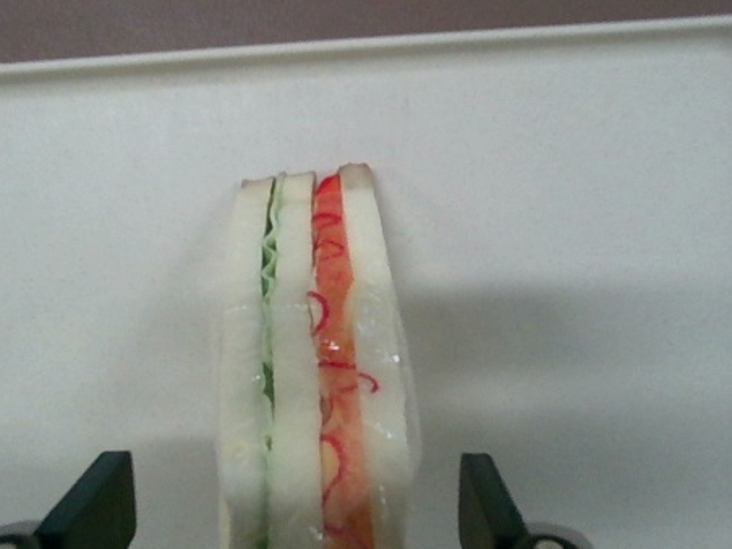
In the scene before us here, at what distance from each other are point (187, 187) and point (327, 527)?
5.23 inches

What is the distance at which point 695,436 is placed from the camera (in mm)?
246

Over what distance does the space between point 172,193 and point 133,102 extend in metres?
0.04

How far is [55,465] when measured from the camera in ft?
0.76

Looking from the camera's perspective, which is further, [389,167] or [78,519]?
[389,167]

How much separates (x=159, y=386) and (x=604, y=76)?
0.20m

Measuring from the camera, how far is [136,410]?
0.760 ft

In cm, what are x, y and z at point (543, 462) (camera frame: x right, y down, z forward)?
(6.8, 7.2, 24.3)

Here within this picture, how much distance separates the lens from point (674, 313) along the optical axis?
240 millimetres

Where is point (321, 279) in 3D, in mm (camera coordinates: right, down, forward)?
(-13, 1, 187)

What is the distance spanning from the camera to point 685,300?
0.788 feet

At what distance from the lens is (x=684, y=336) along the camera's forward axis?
24.2 cm

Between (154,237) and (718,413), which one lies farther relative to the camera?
(718,413)

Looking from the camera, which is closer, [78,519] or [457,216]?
[78,519]

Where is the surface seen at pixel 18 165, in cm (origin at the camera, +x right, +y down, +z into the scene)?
(-12.4, -3.9, 22.0)

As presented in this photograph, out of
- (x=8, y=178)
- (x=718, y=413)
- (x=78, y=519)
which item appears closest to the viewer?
(x=78, y=519)

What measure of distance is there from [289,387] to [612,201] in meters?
0.14

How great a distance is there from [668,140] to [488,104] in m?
0.07

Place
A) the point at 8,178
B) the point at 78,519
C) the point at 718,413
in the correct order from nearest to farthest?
the point at 78,519 < the point at 8,178 < the point at 718,413

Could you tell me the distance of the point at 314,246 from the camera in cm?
19.5

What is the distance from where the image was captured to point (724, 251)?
0.784 feet

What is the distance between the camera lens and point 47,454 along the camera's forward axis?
0.23m

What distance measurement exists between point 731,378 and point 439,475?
0.12m
